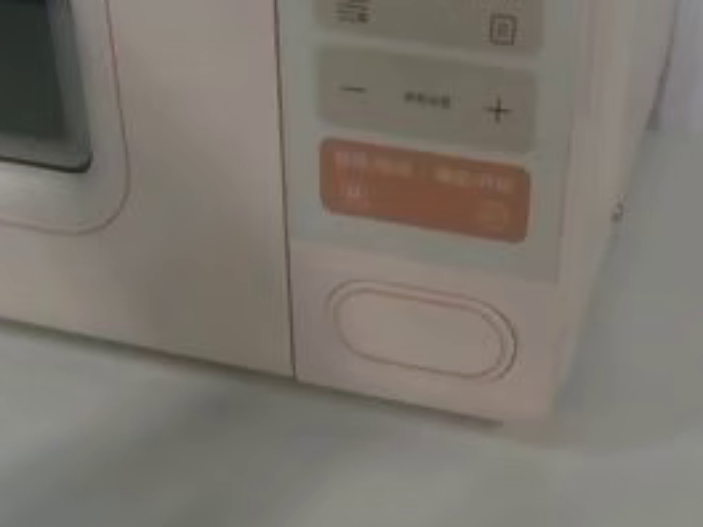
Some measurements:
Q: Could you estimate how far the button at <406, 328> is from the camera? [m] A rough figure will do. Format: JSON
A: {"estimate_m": 0.31}
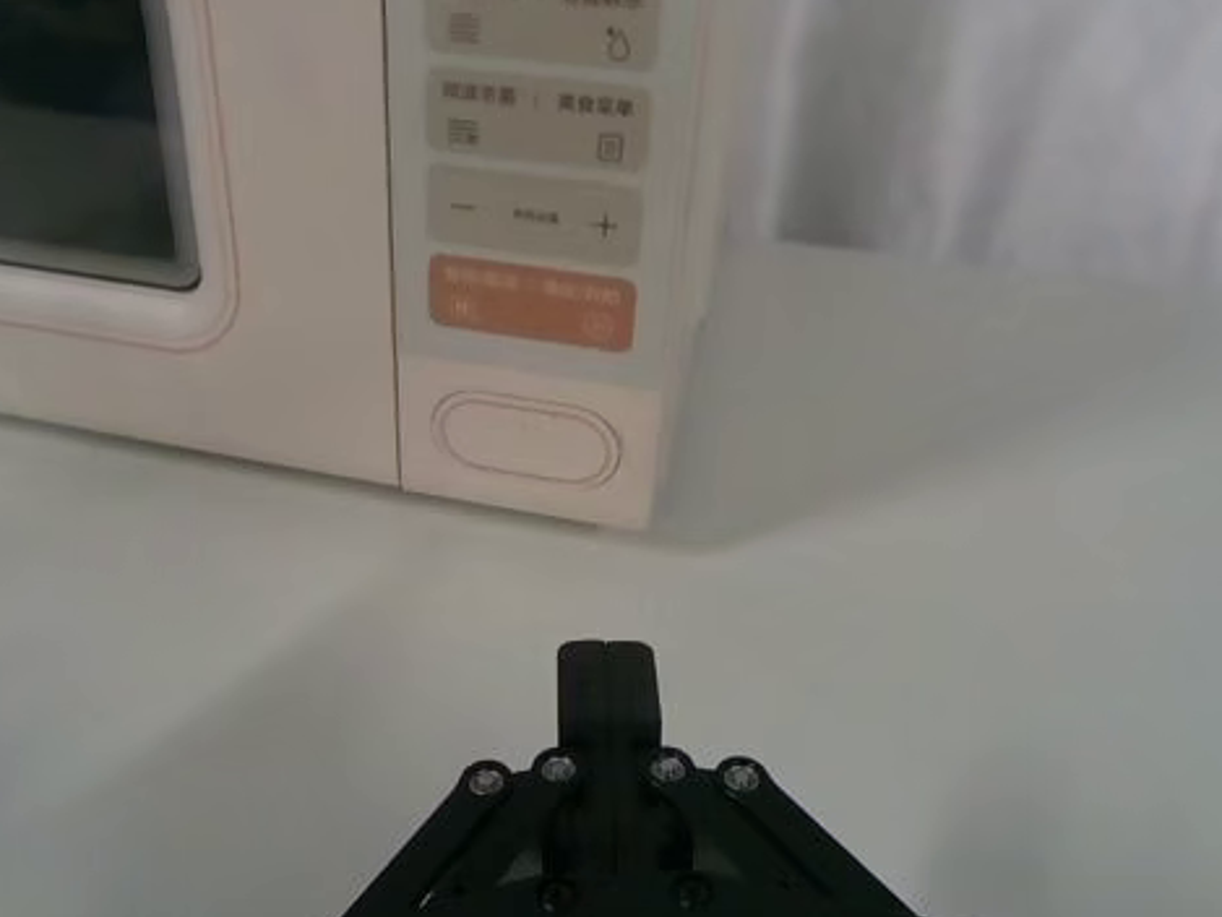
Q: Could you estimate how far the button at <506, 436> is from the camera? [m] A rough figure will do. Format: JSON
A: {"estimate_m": 0.31}
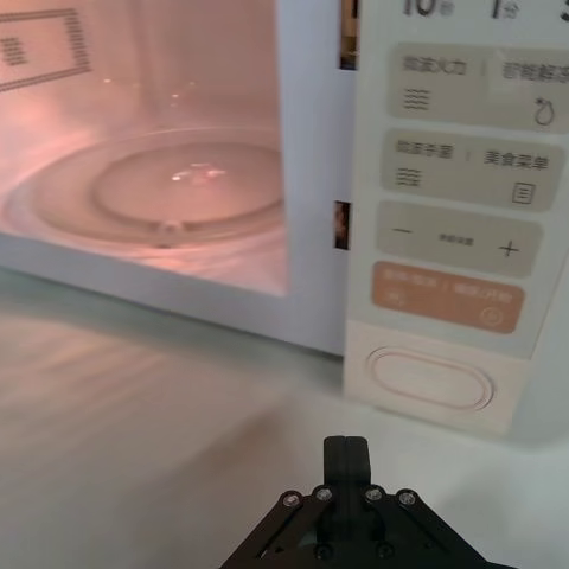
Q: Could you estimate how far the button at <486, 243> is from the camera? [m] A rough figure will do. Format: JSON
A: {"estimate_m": 0.17}
